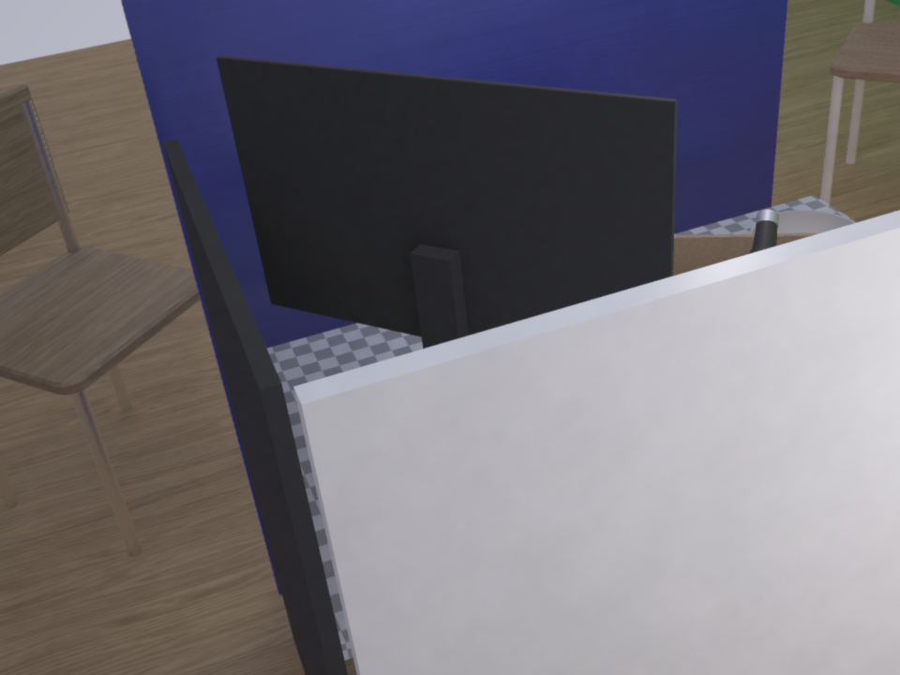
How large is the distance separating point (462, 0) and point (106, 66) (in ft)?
12.536

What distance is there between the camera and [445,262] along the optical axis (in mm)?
1275

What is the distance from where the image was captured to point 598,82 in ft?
5.887

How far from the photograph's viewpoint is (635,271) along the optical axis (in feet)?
3.893

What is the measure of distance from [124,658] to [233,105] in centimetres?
118.3

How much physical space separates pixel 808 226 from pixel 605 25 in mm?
470

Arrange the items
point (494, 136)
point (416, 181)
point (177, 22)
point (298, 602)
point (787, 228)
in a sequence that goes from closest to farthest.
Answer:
point (494, 136) < point (416, 181) < point (298, 602) < point (177, 22) < point (787, 228)

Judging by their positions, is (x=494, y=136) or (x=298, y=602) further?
(x=298, y=602)

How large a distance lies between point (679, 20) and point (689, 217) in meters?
0.382

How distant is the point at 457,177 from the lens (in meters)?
1.233

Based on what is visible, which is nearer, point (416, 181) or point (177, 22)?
point (416, 181)

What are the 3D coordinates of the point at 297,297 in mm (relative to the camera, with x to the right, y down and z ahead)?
(-211, -55, 1474)

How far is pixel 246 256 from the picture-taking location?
5.652ft

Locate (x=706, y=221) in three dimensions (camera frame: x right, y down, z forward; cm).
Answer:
(48.8, -22.0, 202.8)

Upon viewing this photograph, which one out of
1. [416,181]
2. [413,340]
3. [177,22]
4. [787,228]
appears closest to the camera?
[416,181]

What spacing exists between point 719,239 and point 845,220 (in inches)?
10.86

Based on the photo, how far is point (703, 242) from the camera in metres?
1.585

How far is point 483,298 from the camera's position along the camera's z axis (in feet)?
4.312

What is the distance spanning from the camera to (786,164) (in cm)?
348.0

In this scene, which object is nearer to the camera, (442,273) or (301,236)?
(442,273)

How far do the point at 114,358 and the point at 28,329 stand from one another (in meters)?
0.238

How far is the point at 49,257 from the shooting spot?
135.14 inches

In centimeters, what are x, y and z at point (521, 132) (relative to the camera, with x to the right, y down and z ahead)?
(7.8, -22.3, 115.9)
